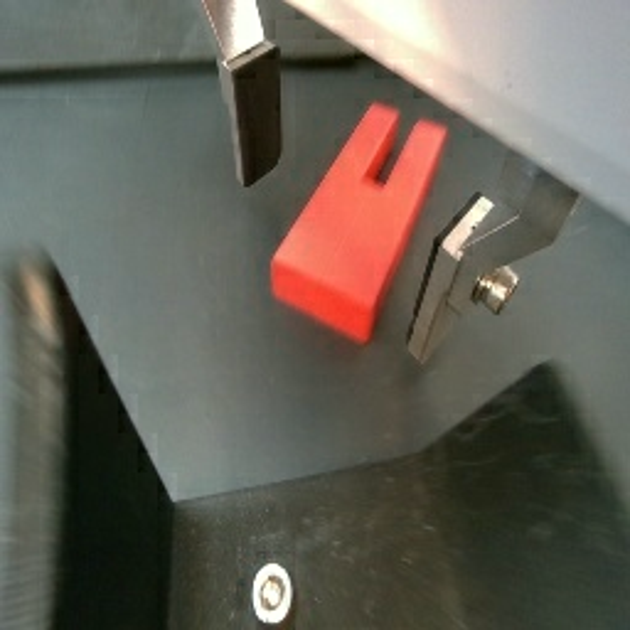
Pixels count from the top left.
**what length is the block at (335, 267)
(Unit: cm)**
About 10.0 cm, I think.

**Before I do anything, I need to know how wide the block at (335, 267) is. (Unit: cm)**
Probably around 4.0 cm.

